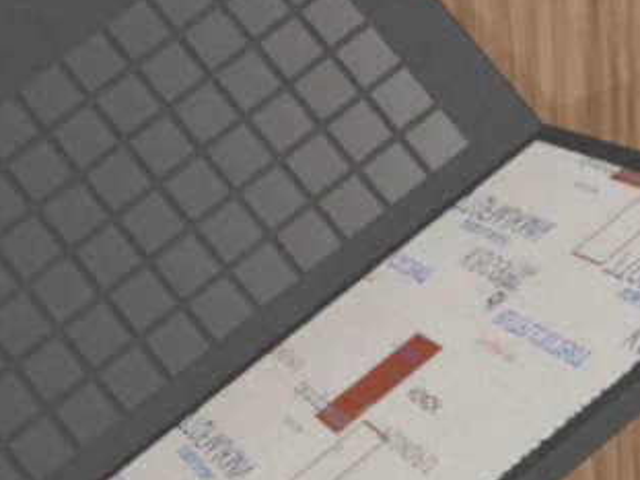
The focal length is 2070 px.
Checking: how far is the laptop seen at (110,256) from the surface at (348,215)? (in centimeters) Just the number.
8.3
I'm trying to tell which is farther from the camera, the laptop seen at (110,256) or the surface at (589,334).
laptop seen at (110,256)
the surface at (198,73) further than 50 centimetres from cam
Reply YES or NO.
YES
Estimate the camera's range to the surface at (274,101). (in centimeters) Just the number.
71.9
From the camera's point of view, is the surface at (315,114) more than 41 centimetres away? Reply YES or NO.
YES
The surface at (348,215) — depth? (in centimeters) Just the number.
71.3
